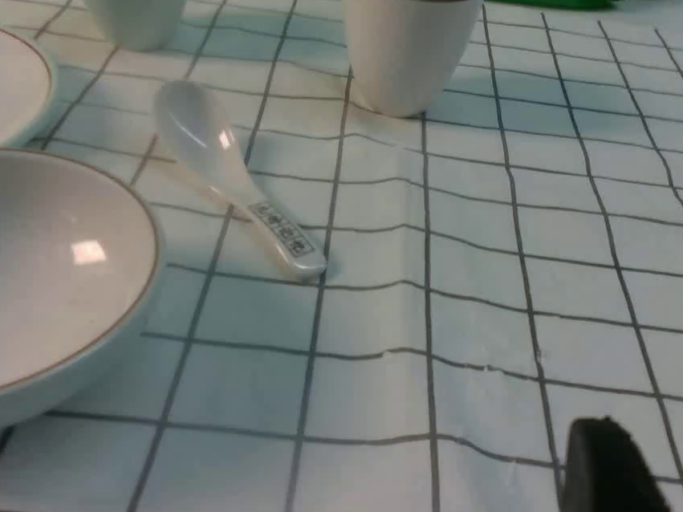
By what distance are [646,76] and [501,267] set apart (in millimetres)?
263

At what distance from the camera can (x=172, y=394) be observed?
0.273 meters

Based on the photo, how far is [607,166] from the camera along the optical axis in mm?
420

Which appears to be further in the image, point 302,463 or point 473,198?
point 473,198

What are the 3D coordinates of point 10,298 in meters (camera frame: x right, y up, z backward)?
(-0.130, -0.017, -0.302)

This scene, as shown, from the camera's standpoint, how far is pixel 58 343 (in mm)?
287

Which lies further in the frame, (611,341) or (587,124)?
(587,124)

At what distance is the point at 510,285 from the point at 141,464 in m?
0.177

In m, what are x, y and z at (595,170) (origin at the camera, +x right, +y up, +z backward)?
(0.148, 0.050, -0.415)

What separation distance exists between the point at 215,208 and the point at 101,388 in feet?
0.372

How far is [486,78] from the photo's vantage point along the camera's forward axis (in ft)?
1.604

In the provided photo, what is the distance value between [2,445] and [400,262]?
17.4cm

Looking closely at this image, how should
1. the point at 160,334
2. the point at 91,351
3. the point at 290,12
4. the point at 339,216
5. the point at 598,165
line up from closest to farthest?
1. the point at 91,351
2. the point at 160,334
3. the point at 339,216
4. the point at 598,165
5. the point at 290,12

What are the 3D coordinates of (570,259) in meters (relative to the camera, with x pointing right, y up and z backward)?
(0.113, -0.002, -0.352)

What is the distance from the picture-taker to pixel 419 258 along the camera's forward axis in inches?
13.40

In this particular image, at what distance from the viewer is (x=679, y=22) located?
0.601 m

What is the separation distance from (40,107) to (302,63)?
0.163m

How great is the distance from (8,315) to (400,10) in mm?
237

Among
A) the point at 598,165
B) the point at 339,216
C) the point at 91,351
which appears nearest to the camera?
the point at 91,351

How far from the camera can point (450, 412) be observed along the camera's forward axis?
27.5 centimetres

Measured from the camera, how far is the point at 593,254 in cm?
35.6

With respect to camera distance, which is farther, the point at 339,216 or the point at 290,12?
the point at 290,12

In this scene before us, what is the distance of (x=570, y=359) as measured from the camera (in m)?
0.301
